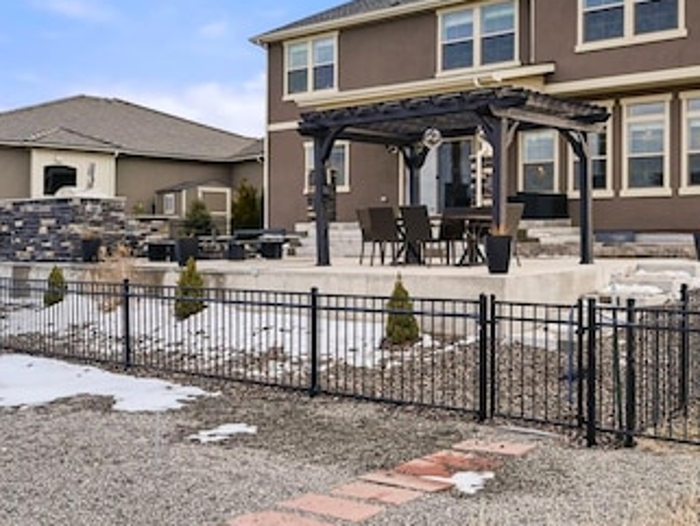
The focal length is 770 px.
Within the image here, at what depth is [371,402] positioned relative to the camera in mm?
7433

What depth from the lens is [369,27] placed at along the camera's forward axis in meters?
21.0

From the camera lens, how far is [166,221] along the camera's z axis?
2456 centimetres

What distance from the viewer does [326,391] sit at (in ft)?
25.7

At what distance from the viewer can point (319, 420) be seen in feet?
22.4

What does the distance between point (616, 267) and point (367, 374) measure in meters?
5.93

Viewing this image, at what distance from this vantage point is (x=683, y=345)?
20.2ft

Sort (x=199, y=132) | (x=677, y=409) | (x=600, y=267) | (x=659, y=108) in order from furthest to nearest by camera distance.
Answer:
1. (x=199, y=132)
2. (x=659, y=108)
3. (x=600, y=267)
4. (x=677, y=409)

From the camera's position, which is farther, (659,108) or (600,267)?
(659,108)

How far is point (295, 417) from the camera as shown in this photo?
6.96 meters

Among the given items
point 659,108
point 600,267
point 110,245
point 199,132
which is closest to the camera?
point 600,267

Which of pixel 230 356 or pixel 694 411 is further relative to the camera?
pixel 230 356

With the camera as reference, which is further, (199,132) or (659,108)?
(199,132)

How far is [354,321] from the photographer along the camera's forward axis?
34.6 ft

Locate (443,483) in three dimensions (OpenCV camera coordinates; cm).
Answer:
(60, 138, 486)

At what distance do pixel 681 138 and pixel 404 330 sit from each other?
9139mm

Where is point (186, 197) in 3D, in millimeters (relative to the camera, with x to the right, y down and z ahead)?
(-5652, -2344, 28539)

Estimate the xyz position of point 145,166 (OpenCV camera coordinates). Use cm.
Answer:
(-733, -354, 2967)

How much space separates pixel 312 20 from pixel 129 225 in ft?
26.1

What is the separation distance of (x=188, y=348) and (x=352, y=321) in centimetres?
217

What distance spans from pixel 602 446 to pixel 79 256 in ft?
50.0

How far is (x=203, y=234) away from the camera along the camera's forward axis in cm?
2290

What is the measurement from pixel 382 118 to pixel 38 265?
930cm
